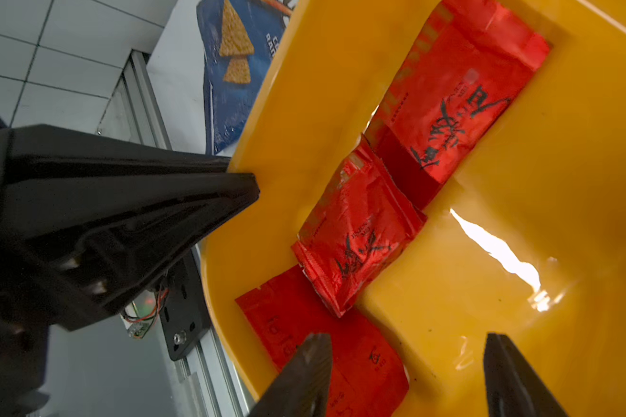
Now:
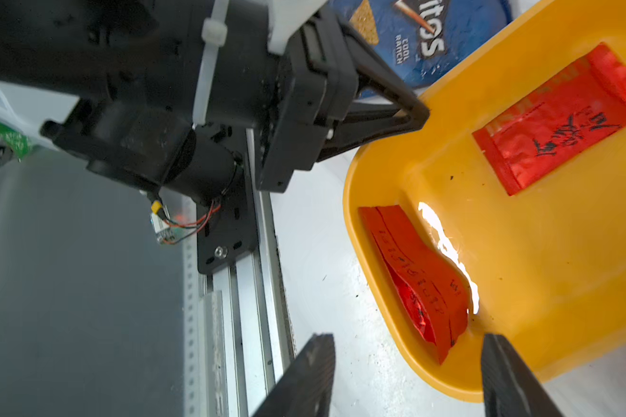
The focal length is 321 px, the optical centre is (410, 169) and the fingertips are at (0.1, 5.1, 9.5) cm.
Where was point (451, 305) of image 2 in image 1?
[369, 387]
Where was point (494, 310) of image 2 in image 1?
[434, 366]
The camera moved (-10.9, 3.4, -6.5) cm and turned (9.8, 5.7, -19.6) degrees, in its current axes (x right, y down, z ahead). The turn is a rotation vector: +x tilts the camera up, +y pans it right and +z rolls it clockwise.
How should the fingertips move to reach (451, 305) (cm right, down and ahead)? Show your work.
In image 1: (369, 387)
Lens distortion: small
With the camera's turn undone = (369, 387) rotated by (-9.8, -5.7, 19.6) degrees = (233, 448)
Shift in x = 233 - 451 = -218 px
Pixels from centre = 233 - 410 = -177 px
Depth = (focal length × move right - pixels from centre × move ahead) / shift = (321 × (-10.9) - (-177) × (-6.5)) / (-218) = (-3498.9 - 1150.5) / (-218) = -4649.4 / (-218) = 21.3 cm
Right of the camera ≈ 2.8 cm
Down from the camera ≈ 8.4 cm
From the fingertips = (right, down, depth) - fingertips = (2.8, 8.4, 21.3) - (0.1, 5.1, 9.5) = (2.7, 3.3, 11.8) cm
Is that point where the fingertips would close? no
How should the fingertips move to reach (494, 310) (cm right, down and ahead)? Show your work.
In image 1: (434, 366)
Lens distortion: small
With the camera's turn undone = (434, 366) rotated by (-9.8, -5.7, 19.6) degrees = (316, 443)
Shift in x = 316 - 494 = -178 px
Pixels from centre = 316 - 410 = -94 px
Depth = (focal length × move right - pixels from centre × move ahead) / shift = (321 × (-10.9) - (-94) × (-6.5)) / (-178) = (-3498.9 - 611) / (-178) = -4109.9 / (-178) = 23.1 cm
Right of the camera ≈ 6.1 cm
Down from the camera ≈ 9.4 cm
From the fingertips = (right, down, depth) - fingertips = (6.1, 9.4, 23.1) - (0.1, 5.1, 9.5) = (6.0, 4.3, 13.6) cm
Is that point where the fingertips would close? no
